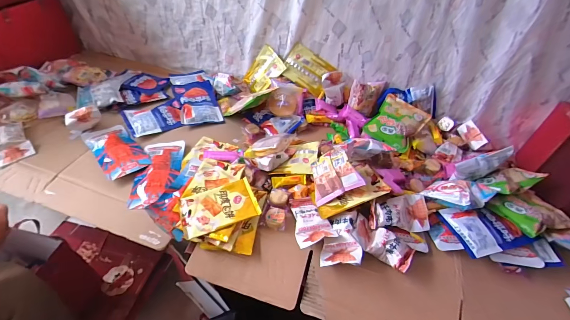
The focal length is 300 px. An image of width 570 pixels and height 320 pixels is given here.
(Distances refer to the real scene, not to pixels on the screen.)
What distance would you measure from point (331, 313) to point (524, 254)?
40.1cm

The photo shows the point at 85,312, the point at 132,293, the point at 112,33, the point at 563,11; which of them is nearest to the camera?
the point at 563,11

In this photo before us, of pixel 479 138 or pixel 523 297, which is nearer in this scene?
pixel 523 297

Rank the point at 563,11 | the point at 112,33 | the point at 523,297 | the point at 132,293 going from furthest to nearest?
the point at 112,33 > the point at 132,293 > the point at 563,11 > the point at 523,297

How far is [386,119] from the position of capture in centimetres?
79.6

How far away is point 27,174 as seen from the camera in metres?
0.674

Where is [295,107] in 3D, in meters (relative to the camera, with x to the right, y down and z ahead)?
(0.030, -0.149, 0.844)

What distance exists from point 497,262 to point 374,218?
0.254m

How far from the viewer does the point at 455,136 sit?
0.795 metres

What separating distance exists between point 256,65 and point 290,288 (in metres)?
0.668

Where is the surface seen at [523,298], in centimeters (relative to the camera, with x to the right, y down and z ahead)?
(45.8, 26.6, 57.1)

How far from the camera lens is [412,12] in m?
0.726

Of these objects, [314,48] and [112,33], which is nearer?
[314,48]

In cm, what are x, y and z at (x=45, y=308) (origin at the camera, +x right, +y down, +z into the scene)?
(-45.8, 28.5, 56.7)

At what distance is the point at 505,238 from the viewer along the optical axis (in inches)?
23.09

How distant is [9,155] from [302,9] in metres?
0.797

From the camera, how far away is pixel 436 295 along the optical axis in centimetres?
54.1

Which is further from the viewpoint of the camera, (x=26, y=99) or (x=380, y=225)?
(x=26, y=99)

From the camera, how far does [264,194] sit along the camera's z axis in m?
0.664

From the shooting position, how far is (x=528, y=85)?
73.1 centimetres

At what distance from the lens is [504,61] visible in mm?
710

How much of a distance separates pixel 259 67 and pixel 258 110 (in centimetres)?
16.1

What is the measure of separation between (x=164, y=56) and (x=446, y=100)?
36.14 inches
